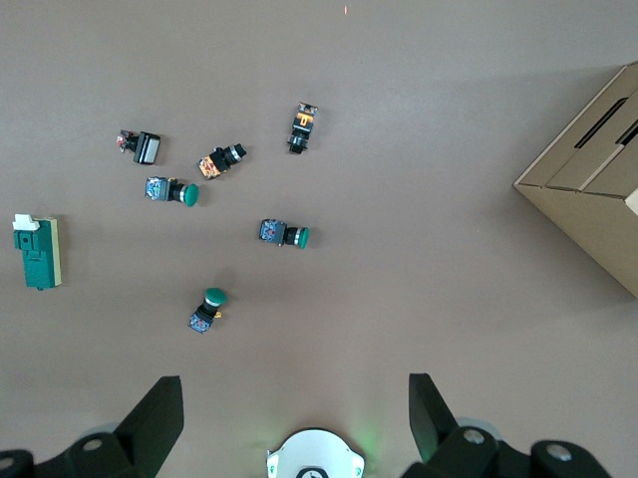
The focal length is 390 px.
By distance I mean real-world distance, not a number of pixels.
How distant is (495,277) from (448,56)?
375mm

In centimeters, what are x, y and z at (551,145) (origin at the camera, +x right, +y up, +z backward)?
(36.9, 15.2, -61.3)

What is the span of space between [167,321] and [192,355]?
0.079 m

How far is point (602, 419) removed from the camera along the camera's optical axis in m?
0.719

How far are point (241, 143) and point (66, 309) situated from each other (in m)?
0.451

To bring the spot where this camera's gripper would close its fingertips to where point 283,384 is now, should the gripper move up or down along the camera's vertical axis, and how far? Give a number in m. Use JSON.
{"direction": "down", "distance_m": 0.213}

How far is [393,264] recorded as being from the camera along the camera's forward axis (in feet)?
2.200

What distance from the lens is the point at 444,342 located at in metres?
0.698

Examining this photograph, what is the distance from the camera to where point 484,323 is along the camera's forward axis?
2.256ft

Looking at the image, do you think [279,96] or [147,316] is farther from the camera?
[147,316]

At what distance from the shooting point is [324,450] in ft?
2.330

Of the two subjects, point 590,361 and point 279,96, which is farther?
point 590,361

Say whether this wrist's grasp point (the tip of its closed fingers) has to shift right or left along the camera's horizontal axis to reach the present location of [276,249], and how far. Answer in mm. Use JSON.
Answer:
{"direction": "left", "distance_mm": 67}

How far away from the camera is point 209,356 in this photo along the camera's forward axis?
0.718 meters

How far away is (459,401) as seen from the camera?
0.721 meters

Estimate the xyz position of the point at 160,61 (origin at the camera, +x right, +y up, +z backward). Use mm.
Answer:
(-257, 288, -613)

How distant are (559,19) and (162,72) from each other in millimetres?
623

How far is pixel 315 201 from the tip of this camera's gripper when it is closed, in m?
0.504

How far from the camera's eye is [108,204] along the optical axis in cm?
66.4

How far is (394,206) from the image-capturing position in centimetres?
65.0

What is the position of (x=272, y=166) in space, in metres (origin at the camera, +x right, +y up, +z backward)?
(-0.081, 0.123, -0.642)

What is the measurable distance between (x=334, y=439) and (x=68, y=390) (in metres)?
0.526

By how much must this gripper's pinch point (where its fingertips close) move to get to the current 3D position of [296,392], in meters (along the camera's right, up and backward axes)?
(-0.036, -0.229, -0.564)

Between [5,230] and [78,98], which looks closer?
[78,98]

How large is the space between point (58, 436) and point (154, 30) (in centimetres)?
78.8
